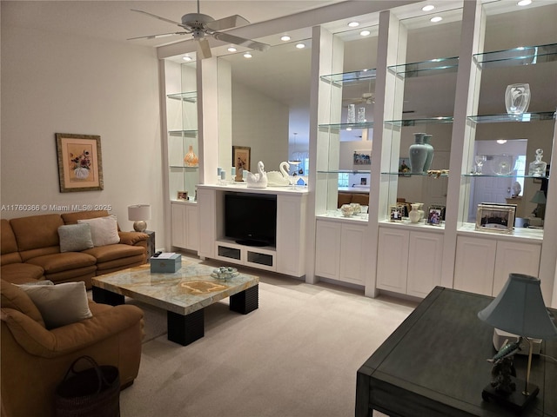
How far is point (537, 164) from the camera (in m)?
3.348
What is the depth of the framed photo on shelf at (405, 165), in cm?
415.2
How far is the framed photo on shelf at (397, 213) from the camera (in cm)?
409.8
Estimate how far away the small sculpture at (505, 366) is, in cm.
135.0
